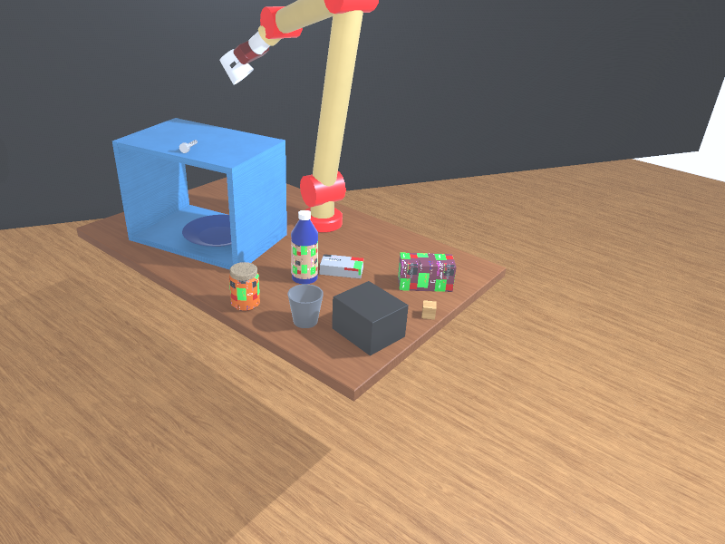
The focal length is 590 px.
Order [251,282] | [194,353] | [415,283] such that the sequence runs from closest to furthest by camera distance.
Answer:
[251,282]
[415,283]
[194,353]

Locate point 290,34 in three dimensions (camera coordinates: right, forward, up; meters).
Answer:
(-0.224, 1.843, 0.740)

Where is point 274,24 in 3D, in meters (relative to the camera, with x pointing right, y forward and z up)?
(-0.267, 1.788, 0.745)

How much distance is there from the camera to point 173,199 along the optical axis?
5.703 ft

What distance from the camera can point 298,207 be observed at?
1.875 metres

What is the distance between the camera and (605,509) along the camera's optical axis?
2017 mm

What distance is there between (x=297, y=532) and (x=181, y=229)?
101.6 cm

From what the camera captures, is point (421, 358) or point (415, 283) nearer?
point (415, 283)

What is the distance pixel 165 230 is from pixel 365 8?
798 millimetres

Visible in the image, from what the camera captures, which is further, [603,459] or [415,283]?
[603,459]

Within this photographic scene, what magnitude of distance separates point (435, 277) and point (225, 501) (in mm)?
1101

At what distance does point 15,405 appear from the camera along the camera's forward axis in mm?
2290

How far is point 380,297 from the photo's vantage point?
4.231 ft

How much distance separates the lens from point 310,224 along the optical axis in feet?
4.678

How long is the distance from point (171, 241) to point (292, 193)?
491mm

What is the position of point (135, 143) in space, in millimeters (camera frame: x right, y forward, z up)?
(-569, 1484, 321)

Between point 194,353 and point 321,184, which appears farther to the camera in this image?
point 194,353

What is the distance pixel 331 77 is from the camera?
1479 millimetres

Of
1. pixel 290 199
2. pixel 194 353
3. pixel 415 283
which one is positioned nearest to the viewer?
pixel 415 283

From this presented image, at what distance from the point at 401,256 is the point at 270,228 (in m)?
0.378

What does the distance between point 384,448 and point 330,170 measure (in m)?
1.103

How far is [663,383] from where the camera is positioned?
259.7 cm

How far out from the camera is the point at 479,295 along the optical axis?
4.993 feet
